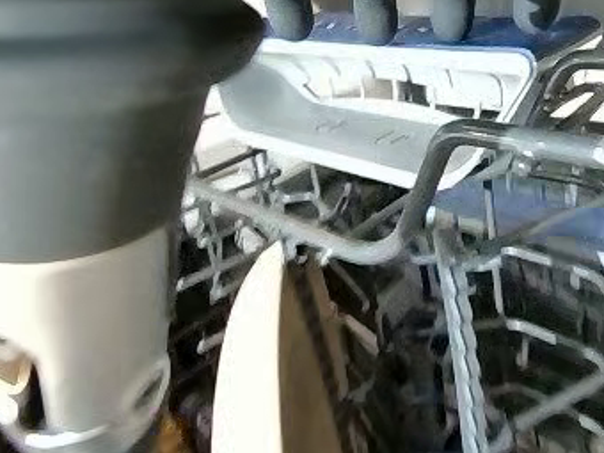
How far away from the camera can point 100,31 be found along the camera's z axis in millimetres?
46

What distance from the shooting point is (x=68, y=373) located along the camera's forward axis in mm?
71

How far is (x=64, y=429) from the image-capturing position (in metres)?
0.077

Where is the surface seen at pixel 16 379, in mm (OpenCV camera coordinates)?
(-32, 17, 72)

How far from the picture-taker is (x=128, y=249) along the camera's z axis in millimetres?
62

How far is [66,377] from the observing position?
71 mm

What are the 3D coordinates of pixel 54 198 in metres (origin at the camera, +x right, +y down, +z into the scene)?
(-0.022, -0.003, 0.054)

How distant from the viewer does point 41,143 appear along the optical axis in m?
0.049

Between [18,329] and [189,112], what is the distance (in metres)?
0.031

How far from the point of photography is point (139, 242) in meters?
0.063

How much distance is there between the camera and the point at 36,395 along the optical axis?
73 mm

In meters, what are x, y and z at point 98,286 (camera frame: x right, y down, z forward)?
(-0.021, 0.006, 0.064)

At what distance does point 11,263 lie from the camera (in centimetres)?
6.0

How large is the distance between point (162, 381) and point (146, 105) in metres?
0.045
